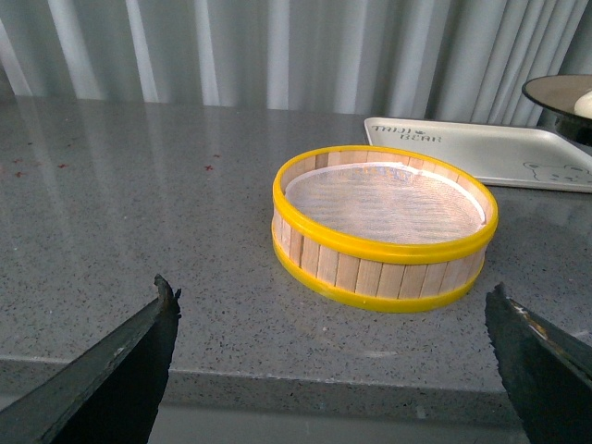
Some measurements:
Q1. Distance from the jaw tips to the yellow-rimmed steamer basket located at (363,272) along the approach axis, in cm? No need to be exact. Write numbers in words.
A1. Sixteen centimetres

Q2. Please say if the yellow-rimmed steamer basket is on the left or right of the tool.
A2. Right

